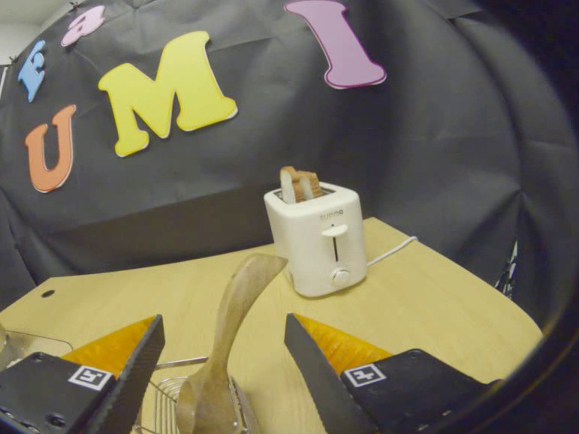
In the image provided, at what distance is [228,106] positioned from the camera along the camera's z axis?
482 millimetres

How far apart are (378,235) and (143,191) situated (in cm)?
57.2

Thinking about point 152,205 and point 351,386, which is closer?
point 351,386

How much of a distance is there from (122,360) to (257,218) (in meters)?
0.51

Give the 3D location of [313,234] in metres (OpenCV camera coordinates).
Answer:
(0.034, 0.026, 0.339)

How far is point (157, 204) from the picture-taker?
1.799 feet

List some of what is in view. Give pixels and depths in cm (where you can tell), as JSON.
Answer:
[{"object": "clear shallow container", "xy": [38, 345]}, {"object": "white toaster", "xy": [320, 237], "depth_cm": 34.0}, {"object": "wooden spoon", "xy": [230, 327]}, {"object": "wire chopstick holder", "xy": [251, 428]}]

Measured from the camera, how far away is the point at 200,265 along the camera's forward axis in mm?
540

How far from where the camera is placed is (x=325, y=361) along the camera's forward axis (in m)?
0.09

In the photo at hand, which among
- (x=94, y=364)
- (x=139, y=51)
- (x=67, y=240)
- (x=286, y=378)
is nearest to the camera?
(x=94, y=364)

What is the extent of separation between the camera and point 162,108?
0.48 meters

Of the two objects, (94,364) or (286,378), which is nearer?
(94,364)

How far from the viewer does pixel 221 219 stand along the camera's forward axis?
0.57 m

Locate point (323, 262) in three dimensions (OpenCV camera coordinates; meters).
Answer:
(0.051, 0.071, 0.347)

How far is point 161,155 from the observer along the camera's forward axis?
516 millimetres

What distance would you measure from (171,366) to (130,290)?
316 millimetres

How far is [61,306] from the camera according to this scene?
0.38 metres

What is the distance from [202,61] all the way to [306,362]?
2.067 feet
